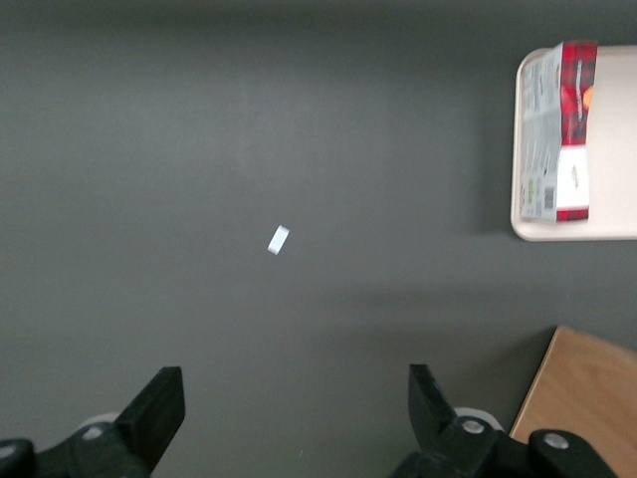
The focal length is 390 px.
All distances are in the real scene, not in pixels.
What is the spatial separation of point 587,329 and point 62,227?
82.4 centimetres

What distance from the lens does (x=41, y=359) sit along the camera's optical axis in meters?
0.614

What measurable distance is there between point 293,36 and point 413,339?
0.483 metres

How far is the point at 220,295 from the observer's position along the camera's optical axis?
59.6 cm

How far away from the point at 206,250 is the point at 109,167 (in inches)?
7.44

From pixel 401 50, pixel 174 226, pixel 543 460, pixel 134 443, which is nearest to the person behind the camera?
pixel 543 460

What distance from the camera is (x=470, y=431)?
0.100 metres

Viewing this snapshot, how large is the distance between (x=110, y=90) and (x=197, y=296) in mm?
330

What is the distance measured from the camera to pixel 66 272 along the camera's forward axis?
59.6cm

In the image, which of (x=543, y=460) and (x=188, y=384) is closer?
(x=543, y=460)

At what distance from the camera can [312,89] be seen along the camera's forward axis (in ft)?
1.828

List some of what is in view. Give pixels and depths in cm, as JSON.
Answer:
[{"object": "box", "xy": [562, 130], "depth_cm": 47.3}, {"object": "beige tray", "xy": [607, 227], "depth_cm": 57.5}]

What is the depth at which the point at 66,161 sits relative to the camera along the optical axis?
1.888ft

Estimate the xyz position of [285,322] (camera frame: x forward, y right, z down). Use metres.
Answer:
(0.599, -0.056, 0.121)

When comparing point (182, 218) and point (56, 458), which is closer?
point (56, 458)

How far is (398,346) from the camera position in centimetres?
60.1

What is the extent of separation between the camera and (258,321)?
1.968ft

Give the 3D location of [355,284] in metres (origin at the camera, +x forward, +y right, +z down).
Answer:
(0.591, 0.053, 0.061)
